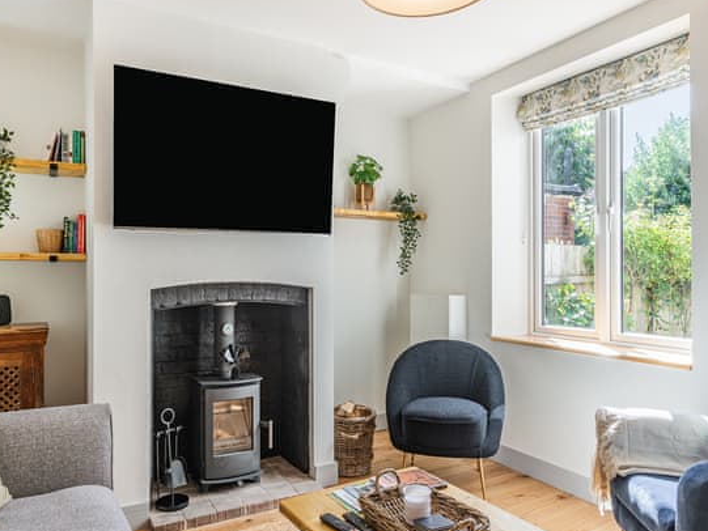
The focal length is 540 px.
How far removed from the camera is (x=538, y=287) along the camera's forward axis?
3675 mm

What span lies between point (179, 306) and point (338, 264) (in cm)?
143

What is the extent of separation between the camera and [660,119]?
2.96m

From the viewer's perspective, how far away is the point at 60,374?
3102 mm

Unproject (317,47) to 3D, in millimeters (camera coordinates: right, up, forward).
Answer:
(-222, 1286, 3218)

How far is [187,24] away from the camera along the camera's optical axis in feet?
9.23

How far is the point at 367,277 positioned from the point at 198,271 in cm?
162

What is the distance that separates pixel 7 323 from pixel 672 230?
3528 mm

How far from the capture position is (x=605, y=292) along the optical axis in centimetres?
318

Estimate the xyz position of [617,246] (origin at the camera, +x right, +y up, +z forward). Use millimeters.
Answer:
(1483, 106, 3153)

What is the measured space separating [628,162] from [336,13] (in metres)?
1.80

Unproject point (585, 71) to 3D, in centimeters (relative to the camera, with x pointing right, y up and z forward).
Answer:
(134, 113, 325)

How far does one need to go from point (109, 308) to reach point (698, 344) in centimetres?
276

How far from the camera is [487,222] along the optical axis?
3.64m

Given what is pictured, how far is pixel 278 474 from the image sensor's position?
127 inches

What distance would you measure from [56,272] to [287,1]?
2003mm

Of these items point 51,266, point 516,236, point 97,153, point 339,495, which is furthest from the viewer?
point 516,236

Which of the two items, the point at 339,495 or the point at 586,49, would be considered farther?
the point at 586,49

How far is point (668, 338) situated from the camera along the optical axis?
2.89 m

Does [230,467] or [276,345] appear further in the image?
[276,345]

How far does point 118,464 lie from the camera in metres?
2.60

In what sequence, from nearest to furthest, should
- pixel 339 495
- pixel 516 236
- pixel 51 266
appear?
pixel 339 495, pixel 51 266, pixel 516 236

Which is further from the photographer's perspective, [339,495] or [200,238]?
[200,238]
